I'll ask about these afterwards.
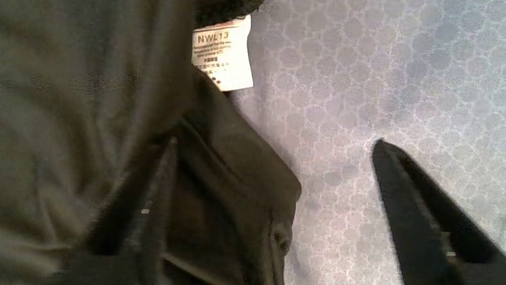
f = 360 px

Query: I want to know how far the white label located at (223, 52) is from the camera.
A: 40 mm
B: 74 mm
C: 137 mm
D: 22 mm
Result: C
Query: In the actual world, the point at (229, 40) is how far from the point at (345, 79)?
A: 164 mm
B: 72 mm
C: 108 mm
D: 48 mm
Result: D
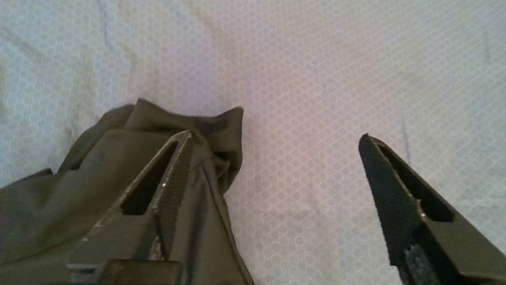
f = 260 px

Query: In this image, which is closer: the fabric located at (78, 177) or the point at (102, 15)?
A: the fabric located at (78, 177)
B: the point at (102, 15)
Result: A
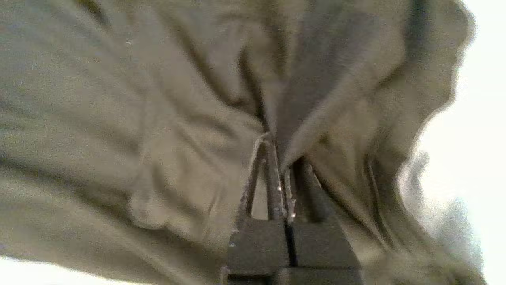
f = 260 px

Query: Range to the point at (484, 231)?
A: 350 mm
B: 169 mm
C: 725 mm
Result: B
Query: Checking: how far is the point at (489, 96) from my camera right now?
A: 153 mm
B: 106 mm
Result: A
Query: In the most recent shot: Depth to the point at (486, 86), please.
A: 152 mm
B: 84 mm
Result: A
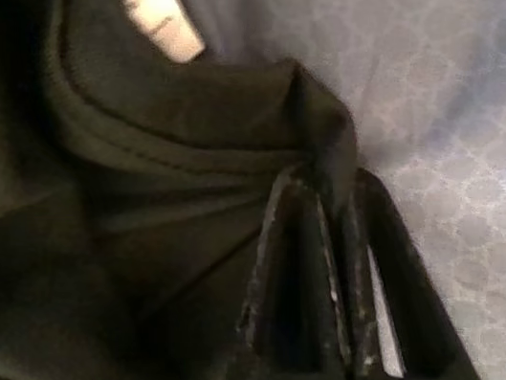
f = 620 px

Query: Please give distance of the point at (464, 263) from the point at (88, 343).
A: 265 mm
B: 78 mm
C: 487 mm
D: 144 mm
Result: B
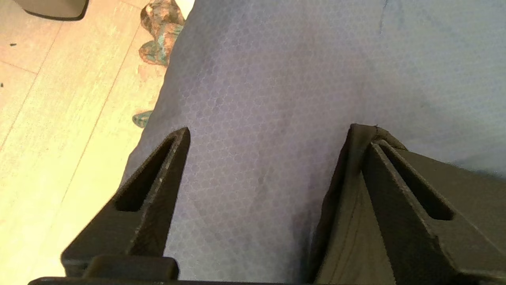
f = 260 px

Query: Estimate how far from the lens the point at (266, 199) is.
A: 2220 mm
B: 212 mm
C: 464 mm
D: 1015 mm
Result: B
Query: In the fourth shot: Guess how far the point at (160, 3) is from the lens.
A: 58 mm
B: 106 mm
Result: B
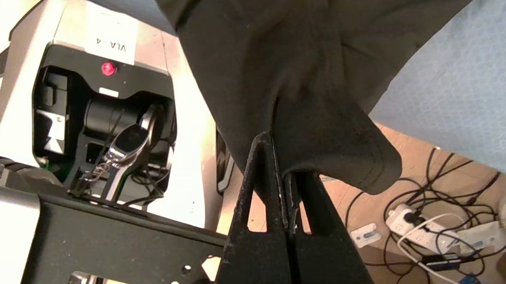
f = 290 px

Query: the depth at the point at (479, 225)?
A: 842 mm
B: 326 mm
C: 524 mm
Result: A
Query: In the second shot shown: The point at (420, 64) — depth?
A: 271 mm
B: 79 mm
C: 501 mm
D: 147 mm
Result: A
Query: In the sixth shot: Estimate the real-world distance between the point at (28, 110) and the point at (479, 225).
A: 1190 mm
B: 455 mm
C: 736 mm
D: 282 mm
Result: A
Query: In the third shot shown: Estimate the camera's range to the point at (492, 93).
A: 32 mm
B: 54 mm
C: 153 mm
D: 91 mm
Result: C
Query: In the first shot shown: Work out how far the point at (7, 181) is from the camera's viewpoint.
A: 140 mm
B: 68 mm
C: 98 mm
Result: A
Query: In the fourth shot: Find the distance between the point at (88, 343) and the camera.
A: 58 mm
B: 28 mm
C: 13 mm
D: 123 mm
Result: D
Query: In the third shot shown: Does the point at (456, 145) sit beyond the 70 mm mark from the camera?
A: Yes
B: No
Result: A
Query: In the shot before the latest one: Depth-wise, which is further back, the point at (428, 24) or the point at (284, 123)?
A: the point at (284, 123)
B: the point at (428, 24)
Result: B
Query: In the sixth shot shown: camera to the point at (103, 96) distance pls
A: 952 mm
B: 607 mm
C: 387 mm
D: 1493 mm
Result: B
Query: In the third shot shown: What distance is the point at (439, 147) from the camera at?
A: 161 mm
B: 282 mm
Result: A
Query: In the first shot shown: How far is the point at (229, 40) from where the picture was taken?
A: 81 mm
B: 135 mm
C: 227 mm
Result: B
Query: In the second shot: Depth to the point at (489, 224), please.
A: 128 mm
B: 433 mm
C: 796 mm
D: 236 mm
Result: D
